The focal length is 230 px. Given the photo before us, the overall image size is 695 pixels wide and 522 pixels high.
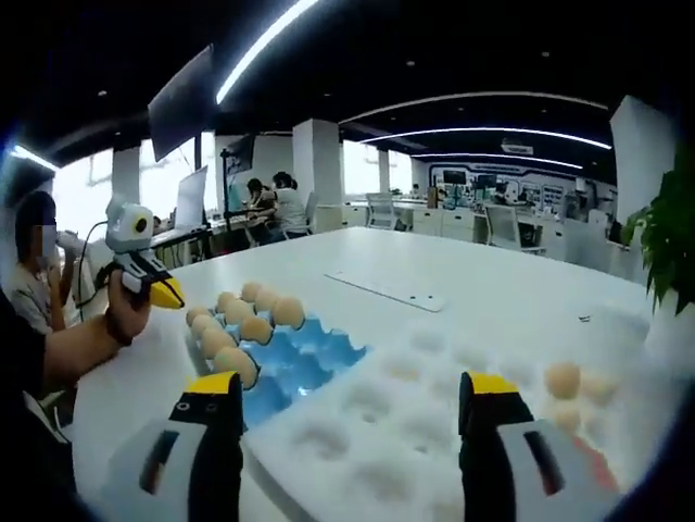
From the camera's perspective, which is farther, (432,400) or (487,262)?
(487,262)

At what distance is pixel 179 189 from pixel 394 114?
14.482 ft

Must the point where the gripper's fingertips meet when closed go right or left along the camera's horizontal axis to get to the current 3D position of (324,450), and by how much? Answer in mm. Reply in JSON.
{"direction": "left", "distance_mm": 29}

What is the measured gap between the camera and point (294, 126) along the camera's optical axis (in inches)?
161.70

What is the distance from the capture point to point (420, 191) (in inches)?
223.20

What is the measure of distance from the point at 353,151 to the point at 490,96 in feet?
11.678

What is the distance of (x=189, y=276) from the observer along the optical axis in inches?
21.85

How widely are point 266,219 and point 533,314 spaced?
8.173 ft

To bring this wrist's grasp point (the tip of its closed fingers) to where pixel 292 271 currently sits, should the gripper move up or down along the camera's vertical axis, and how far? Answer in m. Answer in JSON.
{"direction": "up", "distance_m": 0.053}

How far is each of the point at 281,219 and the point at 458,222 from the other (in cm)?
196.6

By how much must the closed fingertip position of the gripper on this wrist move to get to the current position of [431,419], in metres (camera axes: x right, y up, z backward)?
(0.048, -0.054, -0.008)

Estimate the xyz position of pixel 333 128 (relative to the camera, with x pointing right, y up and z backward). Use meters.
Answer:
(-0.357, 2.950, -4.114)

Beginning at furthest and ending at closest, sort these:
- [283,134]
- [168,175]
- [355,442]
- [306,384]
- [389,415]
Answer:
[283,134]
[168,175]
[306,384]
[389,415]
[355,442]

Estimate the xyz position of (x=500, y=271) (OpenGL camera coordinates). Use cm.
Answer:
(38.5, -0.2, -50.3)

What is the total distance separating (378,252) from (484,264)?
320mm

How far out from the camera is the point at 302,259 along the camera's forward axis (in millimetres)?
659

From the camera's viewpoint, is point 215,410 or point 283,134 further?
point 283,134

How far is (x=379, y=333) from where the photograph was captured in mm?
300

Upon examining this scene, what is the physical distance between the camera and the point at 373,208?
3094 millimetres

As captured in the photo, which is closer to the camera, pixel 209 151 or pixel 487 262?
pixel 487 262

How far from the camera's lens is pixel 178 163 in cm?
306.4

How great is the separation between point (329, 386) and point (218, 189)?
4751 millimetres

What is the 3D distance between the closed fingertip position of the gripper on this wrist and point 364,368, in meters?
0.073

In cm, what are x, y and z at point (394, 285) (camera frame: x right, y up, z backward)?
(8.7, -3.0, -45.3)

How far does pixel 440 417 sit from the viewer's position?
136 millimetres

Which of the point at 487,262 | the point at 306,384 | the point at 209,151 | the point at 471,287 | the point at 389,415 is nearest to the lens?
the point at 389,415

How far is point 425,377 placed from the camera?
0.583 feet
